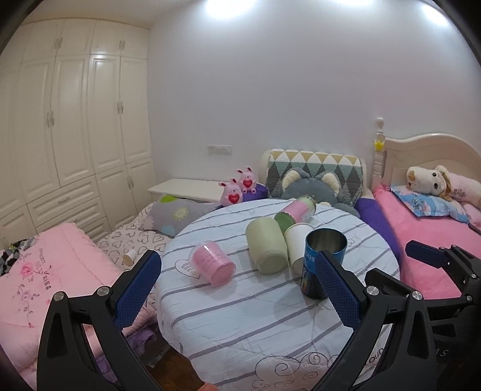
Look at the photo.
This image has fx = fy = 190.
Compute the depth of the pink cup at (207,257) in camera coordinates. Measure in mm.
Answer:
305 millimetres
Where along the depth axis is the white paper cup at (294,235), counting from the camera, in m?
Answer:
0.349 metres
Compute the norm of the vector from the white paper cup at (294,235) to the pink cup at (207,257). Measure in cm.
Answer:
17.2 centimetres
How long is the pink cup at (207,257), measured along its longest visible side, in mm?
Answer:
85 millimetres
